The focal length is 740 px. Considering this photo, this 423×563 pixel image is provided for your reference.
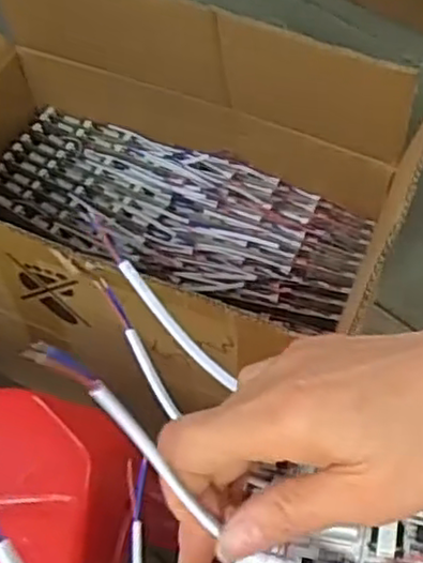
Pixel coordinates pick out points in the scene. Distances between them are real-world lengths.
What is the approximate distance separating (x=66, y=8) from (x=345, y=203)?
353mm

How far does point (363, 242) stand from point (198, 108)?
0.762 feet

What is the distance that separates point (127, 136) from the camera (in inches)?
34.62

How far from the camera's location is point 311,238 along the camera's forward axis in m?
0.803

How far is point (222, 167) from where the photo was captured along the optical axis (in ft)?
2.796

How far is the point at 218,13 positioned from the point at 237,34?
2.8 centimetres

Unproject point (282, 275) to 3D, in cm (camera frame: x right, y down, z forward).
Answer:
(7.6, -0.7, 78.3)

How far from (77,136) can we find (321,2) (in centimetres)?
58.7

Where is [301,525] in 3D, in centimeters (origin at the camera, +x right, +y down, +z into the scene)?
(3.2, 8.4, 26.1)

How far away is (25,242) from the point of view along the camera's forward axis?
1.821ft

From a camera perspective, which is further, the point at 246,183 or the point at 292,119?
the point at 246,183

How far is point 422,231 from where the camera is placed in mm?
1011

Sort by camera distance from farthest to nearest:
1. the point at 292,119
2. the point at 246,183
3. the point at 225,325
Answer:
the point at 246,183 → the point at 292,119 → the point at 225,325

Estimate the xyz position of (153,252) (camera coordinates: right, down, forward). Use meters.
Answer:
(-0.061, -0.033, 0.806)

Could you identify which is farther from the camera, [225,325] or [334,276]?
[334,276]

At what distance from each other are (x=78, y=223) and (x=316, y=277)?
0.269m

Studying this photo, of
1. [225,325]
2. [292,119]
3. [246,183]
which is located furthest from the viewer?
[246,183]

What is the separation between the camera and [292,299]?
2.517 feet

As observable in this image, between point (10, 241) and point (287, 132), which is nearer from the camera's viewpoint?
point (10, 241)

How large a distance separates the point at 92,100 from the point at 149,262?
0.209m

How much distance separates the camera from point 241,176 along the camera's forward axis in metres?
0.848

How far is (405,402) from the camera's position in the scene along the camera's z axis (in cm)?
24.5

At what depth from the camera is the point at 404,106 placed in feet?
2.112
